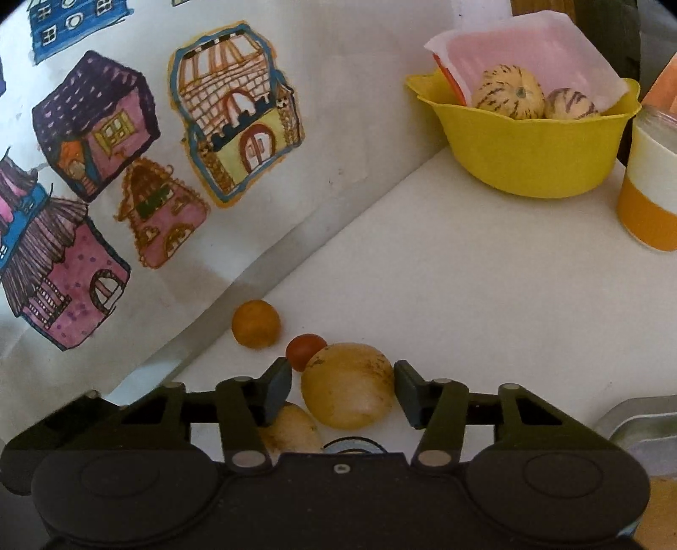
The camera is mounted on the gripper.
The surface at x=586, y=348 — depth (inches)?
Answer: 5.8 in.
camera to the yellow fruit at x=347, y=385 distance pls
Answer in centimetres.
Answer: 14.2 cm.
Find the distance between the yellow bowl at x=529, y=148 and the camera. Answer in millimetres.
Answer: 175 mm.
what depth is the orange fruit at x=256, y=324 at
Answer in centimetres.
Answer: 19.5 cm.
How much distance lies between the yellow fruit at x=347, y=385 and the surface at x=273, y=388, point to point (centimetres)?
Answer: 4.5 cm.
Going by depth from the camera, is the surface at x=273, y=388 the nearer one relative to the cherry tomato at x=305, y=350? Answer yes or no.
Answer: Yes.
